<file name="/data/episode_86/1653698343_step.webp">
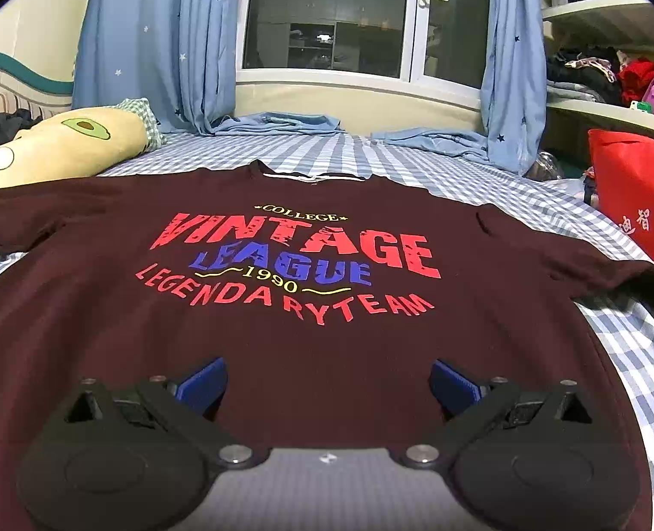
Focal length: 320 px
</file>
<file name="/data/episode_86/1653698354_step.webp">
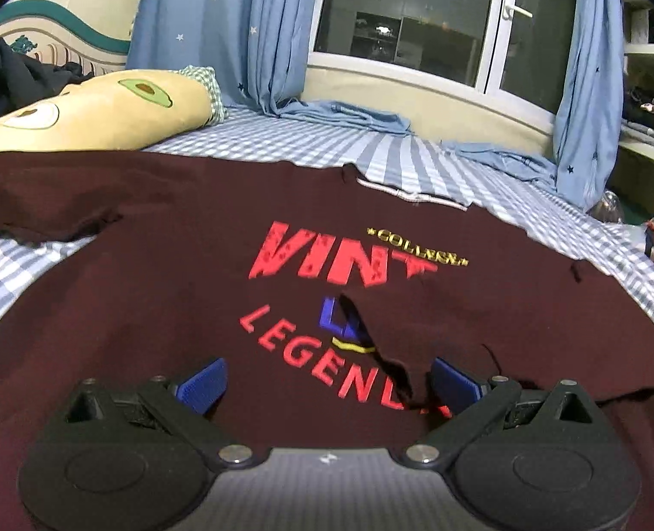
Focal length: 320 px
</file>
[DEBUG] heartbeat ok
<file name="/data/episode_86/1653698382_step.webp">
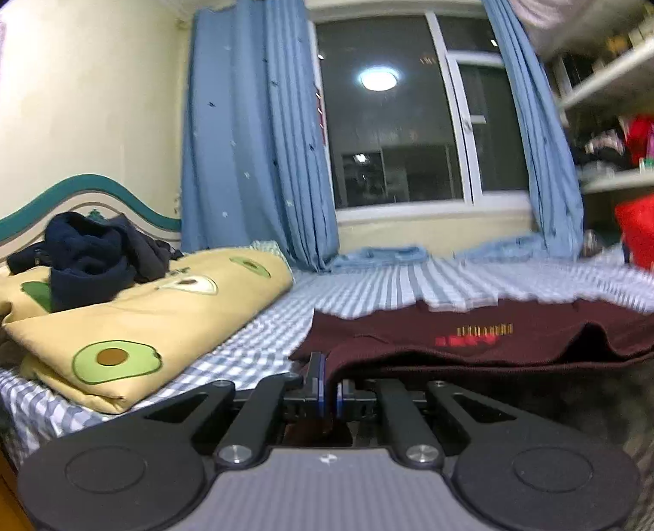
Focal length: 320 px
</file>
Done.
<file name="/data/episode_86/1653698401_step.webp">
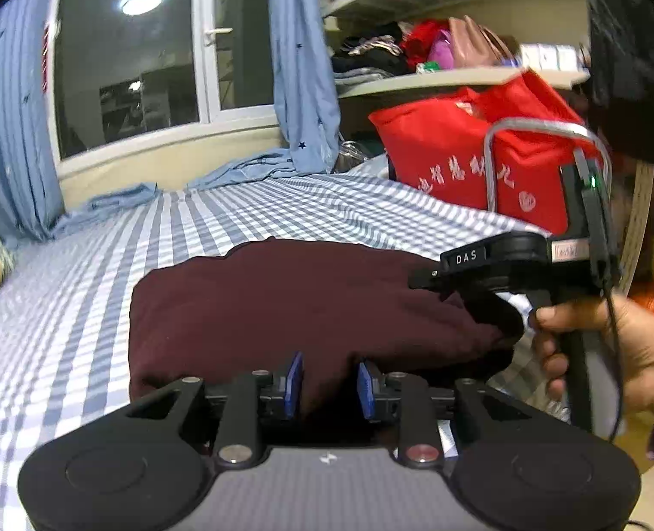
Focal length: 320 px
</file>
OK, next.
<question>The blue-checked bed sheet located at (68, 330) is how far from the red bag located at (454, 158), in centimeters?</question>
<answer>80.7</answer>
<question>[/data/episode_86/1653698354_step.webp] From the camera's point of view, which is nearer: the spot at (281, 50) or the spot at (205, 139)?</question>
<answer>spot at (205, 139)</answer>
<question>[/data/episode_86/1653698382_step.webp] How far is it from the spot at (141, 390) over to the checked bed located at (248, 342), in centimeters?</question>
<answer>27.6</answer>
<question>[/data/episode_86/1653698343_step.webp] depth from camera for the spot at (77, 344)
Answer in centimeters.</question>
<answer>16.5</answer>
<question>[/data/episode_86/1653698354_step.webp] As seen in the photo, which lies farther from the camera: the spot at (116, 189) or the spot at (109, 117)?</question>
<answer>spot at (109, 117)</answer>
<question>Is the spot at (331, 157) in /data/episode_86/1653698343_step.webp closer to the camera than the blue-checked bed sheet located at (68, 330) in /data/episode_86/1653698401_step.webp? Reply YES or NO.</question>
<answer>NO.</answer>
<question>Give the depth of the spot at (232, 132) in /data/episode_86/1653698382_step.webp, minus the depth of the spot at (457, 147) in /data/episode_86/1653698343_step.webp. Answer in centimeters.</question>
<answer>57.8</answer>
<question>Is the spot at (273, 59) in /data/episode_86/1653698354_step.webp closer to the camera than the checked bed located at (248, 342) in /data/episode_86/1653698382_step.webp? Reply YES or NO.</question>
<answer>NO.</answer>
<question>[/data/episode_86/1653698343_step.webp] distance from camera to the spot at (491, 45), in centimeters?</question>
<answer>99.3</answer>
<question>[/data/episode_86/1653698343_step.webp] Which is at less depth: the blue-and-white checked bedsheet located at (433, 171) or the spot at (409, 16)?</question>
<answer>blue-and-white checked bedsheet located at (433, 171)</answer>
